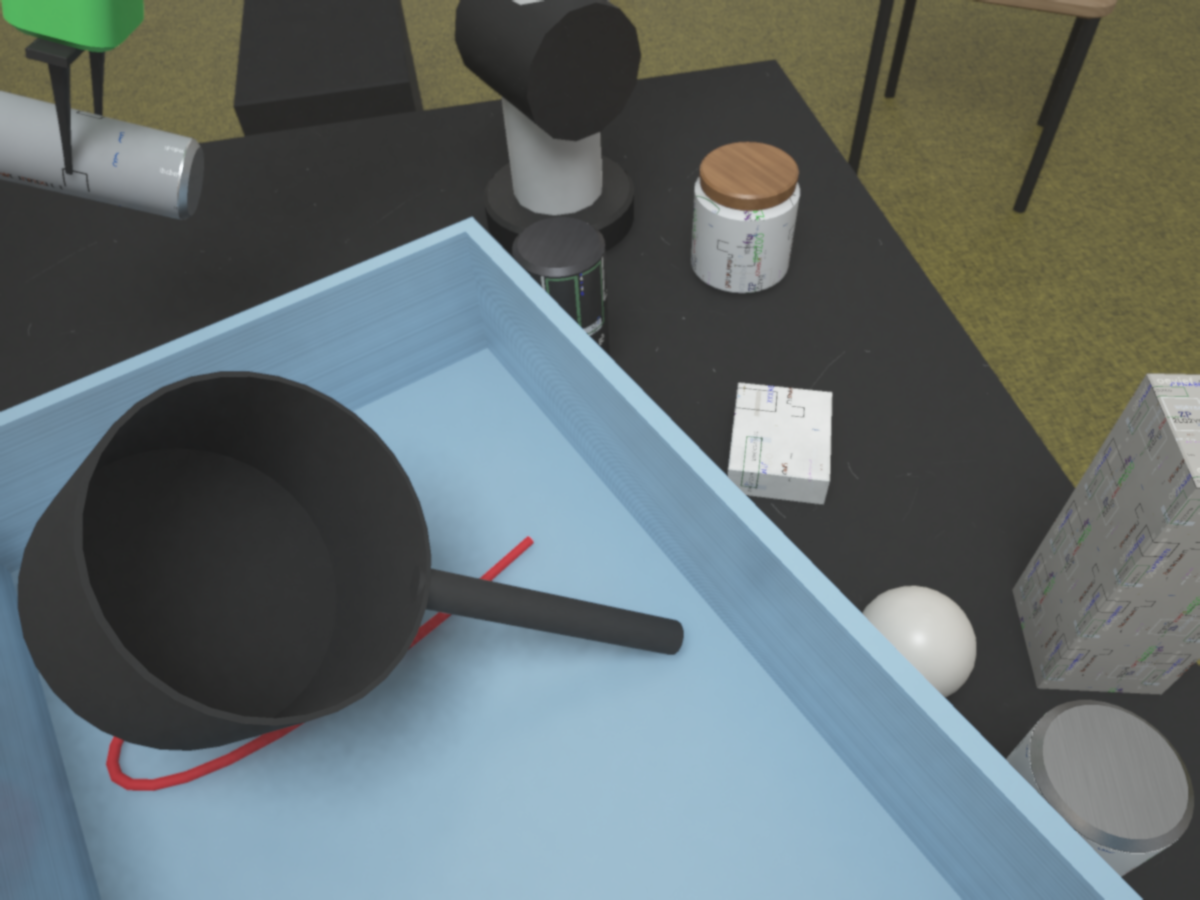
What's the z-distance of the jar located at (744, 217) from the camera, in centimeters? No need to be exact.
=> 71
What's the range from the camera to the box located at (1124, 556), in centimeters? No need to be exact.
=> 44
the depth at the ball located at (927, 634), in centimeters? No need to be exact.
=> 49
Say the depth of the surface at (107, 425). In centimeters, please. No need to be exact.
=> 58
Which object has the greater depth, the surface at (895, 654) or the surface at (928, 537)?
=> surface at (928, 537)
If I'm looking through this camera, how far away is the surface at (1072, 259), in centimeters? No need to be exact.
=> 188
